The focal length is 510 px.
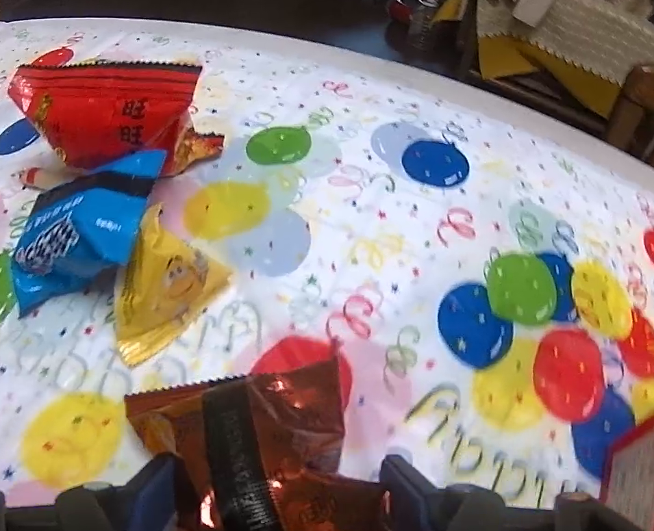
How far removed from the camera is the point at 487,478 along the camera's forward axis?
18.7cm

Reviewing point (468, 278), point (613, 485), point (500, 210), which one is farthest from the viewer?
point (500, 210)

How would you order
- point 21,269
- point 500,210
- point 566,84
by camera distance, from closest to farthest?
point 21,269, point 500,210, point 566,84

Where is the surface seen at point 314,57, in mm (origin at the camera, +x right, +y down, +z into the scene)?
(-7, -169, 388)

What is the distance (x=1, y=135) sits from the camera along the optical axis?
29.4cm

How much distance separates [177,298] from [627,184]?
13.32 inches

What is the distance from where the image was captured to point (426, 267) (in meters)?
0.255

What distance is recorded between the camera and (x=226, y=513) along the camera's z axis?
0.114 m

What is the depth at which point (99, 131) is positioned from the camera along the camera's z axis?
21.8 centimetres

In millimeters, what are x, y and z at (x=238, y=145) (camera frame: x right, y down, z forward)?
(-52, -74, 301)

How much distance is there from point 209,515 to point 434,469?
0.339 feet

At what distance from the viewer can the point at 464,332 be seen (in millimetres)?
232

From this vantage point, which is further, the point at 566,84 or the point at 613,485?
the point at 566,84

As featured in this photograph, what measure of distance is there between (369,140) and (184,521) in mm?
259

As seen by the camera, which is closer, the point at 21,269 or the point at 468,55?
the point at 21,269

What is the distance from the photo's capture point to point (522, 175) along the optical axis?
32.1 cm

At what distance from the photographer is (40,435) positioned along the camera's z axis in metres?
0.173

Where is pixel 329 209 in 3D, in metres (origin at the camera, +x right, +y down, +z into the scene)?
(0.002, -0.030, 0.274)

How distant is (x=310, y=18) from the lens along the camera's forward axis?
2116mm

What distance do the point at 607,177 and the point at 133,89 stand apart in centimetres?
32.8

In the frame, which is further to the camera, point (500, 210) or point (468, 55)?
point (468, 55)

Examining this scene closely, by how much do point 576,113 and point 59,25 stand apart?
172.5 cm

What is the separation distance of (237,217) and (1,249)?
12.9 cm
